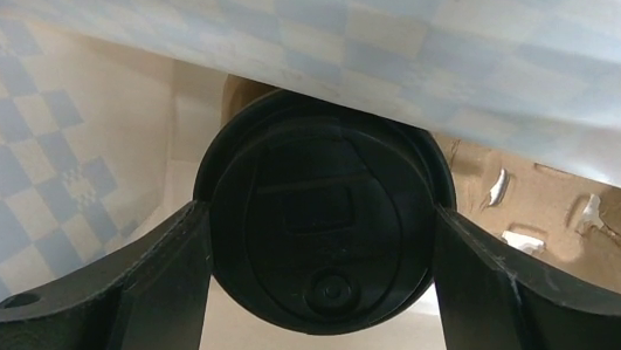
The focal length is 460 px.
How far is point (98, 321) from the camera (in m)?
0.072
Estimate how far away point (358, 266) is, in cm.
14.7
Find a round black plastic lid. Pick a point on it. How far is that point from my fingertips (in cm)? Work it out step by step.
Where the fingertips would meet: pixel (321, 214), depth ~ 14.9 cm
Round black plastic lid: pixel (324, 191), depth ~ 14.3 cm
Ahead = object depth - fingertip depth = 14.3 - 14.9 = -0.6 cm
Right of the fingertips ~ 0.1 cm
Down from the fingertips ~ -0.8 cm
Total distance = sqrt(ahead**2 + right**2 + down**2) = sqrt((-0.6)**2 + 0.1**2 + (-0.8)**2) = 1.0 cm
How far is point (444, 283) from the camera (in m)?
0.128
